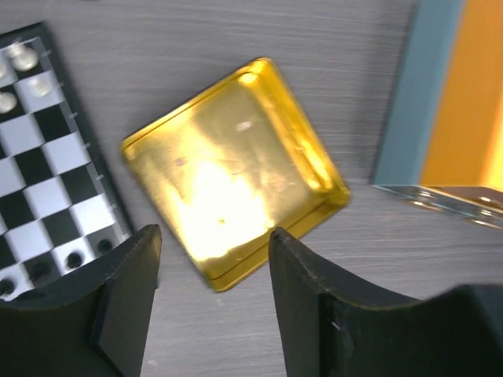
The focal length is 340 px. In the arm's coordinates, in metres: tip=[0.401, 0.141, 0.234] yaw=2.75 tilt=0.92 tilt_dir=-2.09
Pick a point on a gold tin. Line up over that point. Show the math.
Gold tin: pixel (236, 169)
Where the gripper would land: (181, 217)
Gap right in the image ≈ 0.060 m
Gap up in the image ≈ 0.052 m
Image right, in the arm's axes = (cos(yaw), sin(yaw)) = (cos(2.75), sin(2.75)) = (-0.924, 0.382)
Image up, in the arm's axes = (-sin(yaw), cos(yaw)) = (-0.382, -0.924)
Move = gap right × image right + gap up × image up = 0.060 × (-0.924, 0.382) + 0.052 × (-0.382, -0.924) = (-0.075, -0.025) m
Goal = tip + move = (0.401, 0.141) + (-0.075, -0.025) = (0.326, 0.116) m
Length of the move = √((-0.075)² + (-0.025)²) = 0.079 m
Lined up before the move (within 0.02 m)? 0.079 ≥ 0.02, so no
